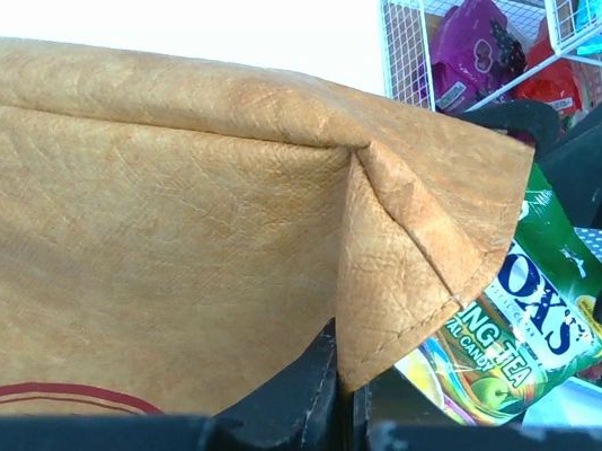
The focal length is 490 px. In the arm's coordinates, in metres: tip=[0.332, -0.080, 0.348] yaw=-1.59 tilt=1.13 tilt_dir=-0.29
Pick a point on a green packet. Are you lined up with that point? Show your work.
Green packet: at (522, 338)
Spot straight below the gripper: (352, 332)
Offset right in the picture ≈ 0.056 m
Offset up in the picture ≈ -0.001 m
Picture right, in the arm's axes = (cos(yaw), sin(yaw)) = (cos(-1.59), sin(-1.59)) = (-0.019, -1.000)
Picture up, in the arm's axes = (-sin(yaw), cos(yaw)) = (1.000, -0.019)
Move = offset right × picture right + offset up × picture up = 0.056 × (-0.019, -1.000) + (-0.001) × (1.000, -0.019) = (-0.002, -0.056) m
Target = tip + move = (0.332, -0.080) + (-0.002, -0.056) = (0.330, -0.136) m
Length of the move = √((-0.002)² + (-0.056)²) = 0.056 m
Lined up (within 0.02 m)? 0.056 ≥ 0.02, so no
